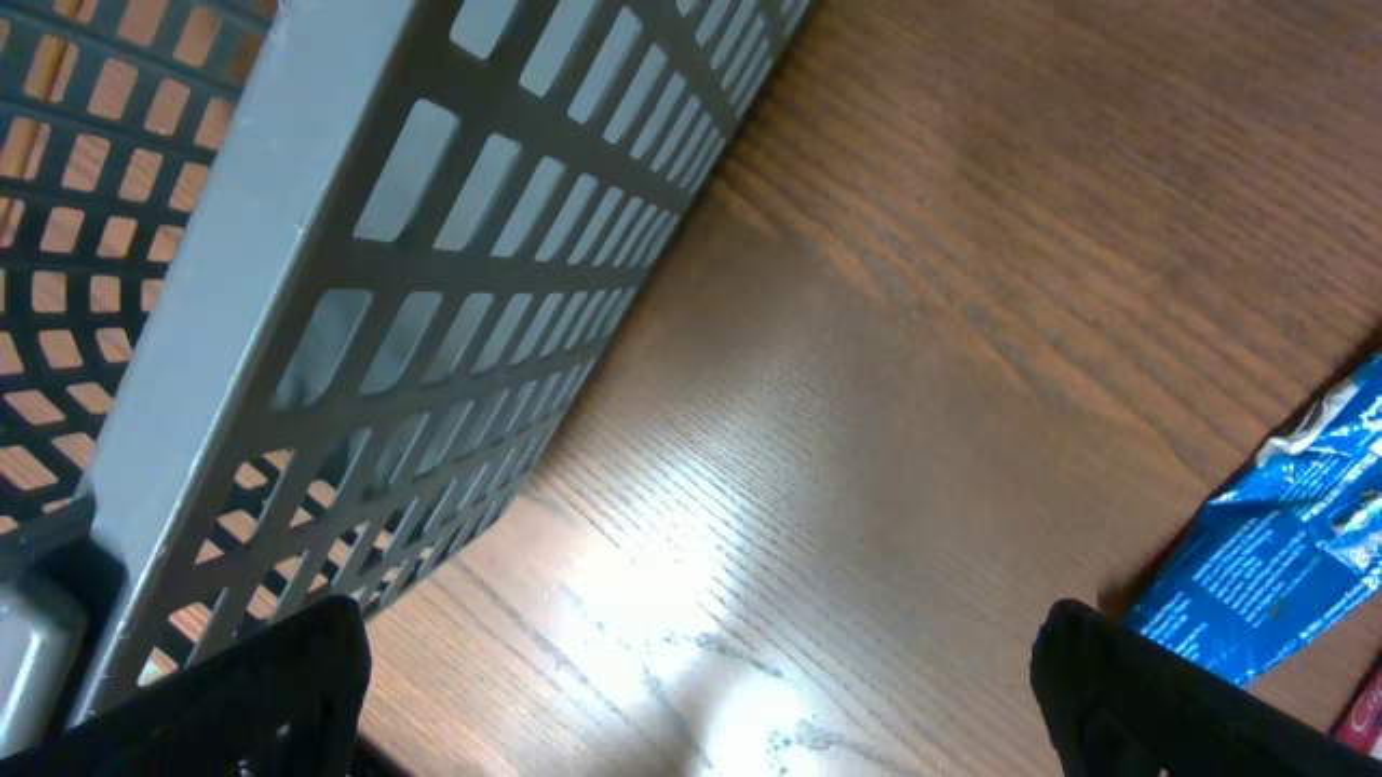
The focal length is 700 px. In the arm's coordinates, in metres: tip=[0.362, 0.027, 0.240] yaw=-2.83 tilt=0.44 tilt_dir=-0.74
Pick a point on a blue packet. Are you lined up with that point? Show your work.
Blue packet: at (1275, 568)
Where the gripper would land: (813, 423)
Error right in the image ≈ 0.184 m
Error up in the image ≈ -0.047 m
Image right, in the arm's axes = (cos(yaw), sin(yaw)) = (cos(-2.83), sin(-2.83)) = (-0.952, -0.307)
Image up, in the arm's axes = (-sin(yaw), cos(yaw)) = (0.307, -0.952)
Move = error right * image right + error up * image up = 0.184 * (-0.952, -0.307) + (-0.047) * (0.307, -0.952) = (-0.190, -0.012) m
Target = tip + move = (0.362, 0.027) + (-0.190, -0.012) = (0.172, 0.015) m
Distance to move = sqrt((-0.190)^2 + (-0.012)^2) = 0.190 m
Lined up (within 0.02 m)? 0.190 >= 0.02, so no
